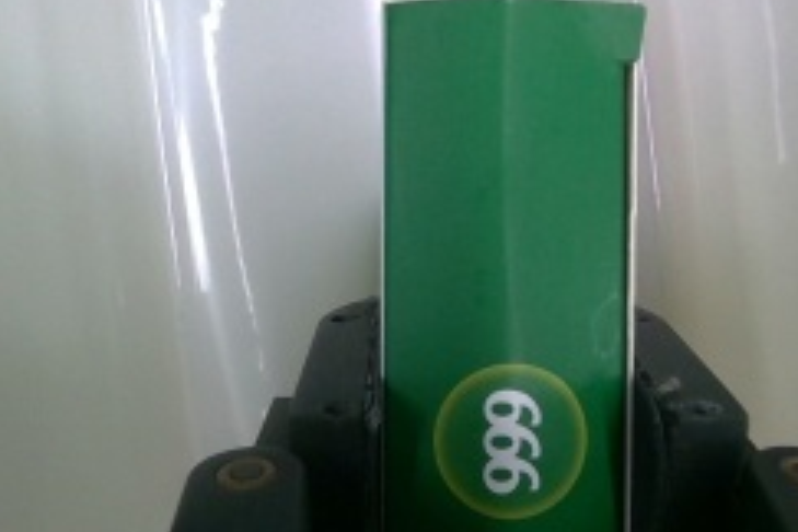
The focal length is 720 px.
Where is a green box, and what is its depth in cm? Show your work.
Location: (510, 67)
Opposite edges: (385, 355), (628, 357)
Apparent size = sqrt((628 - 385)^2 + (357 - 355)^2) = 243 px
Physical size ≈ 2.8 cm
Depth = focal length * physical size / apparent size = 720 * 2.8 / 243 = 8.3 cm
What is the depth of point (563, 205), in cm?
8.1
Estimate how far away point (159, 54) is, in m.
0.21
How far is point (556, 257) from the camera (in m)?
0.08
